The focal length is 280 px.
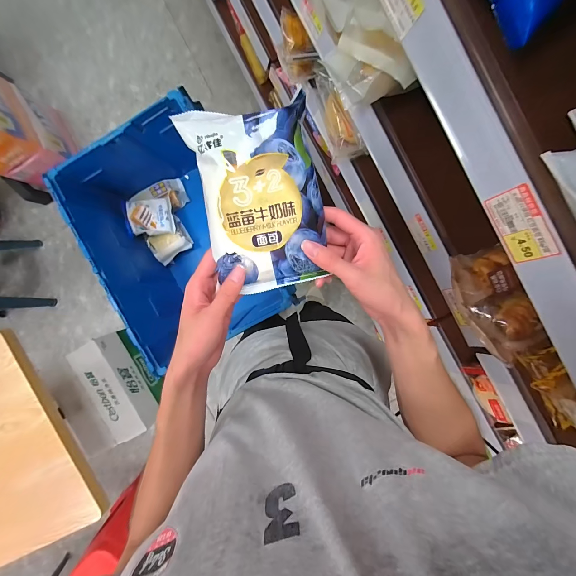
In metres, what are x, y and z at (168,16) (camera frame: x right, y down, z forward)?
(-0.561, -1.273, 1.316)

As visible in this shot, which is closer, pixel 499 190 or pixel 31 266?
pixel 499 190

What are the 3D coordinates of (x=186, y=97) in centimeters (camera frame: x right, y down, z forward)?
(-24.2, -45.4, 67.0)

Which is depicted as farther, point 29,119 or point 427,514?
point 29,119

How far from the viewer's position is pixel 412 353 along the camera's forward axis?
0.333 metres

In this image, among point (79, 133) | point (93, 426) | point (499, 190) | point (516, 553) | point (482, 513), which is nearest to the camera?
point (516, 553)

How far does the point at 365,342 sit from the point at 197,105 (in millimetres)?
722

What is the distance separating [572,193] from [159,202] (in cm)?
94.0

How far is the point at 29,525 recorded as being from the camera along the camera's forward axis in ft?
2.821

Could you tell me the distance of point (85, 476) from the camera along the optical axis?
2.588 ft

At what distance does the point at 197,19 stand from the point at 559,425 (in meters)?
1.985

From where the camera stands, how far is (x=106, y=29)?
133.8cm

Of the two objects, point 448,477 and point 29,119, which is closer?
point 448,477

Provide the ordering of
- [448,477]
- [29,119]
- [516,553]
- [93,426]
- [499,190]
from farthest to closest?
[29,119], [93,426], [499,190], [448,477], [516,553]

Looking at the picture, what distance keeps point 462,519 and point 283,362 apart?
0.962 ft

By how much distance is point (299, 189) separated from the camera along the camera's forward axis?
0.909 feet

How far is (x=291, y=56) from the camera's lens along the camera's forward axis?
1.845ft

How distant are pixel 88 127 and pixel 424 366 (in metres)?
1.677

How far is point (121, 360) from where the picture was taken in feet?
3.406

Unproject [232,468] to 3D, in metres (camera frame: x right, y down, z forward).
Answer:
(-0.057, 0.187, 0.291)

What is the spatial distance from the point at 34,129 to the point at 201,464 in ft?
5.190

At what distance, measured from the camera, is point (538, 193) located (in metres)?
0.240

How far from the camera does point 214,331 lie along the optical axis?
29.8 centimetres
